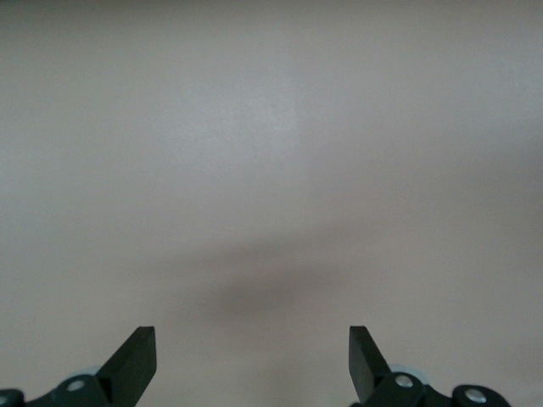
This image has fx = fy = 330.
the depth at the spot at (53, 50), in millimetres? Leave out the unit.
536
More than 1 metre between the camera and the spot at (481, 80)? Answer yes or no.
No
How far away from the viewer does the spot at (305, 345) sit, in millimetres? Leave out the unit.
620
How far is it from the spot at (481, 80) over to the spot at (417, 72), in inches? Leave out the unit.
4.7
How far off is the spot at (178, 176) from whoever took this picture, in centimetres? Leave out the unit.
57.2
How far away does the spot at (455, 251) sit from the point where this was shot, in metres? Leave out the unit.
0.620
